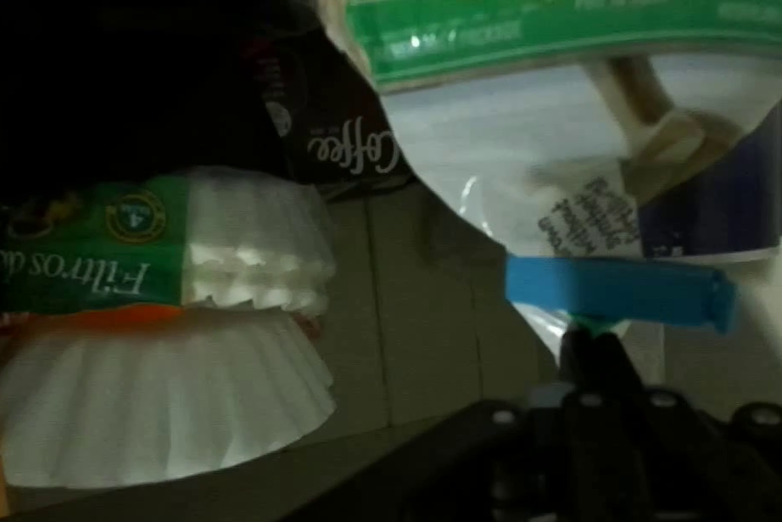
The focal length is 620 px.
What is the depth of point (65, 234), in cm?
18.9
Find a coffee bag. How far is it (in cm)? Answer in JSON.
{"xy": [343, 128], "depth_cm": 30.8}
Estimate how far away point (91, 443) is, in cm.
19.2
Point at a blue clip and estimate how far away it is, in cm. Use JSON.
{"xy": [613, 290], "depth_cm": 15.3}
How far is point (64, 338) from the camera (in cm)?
20.0
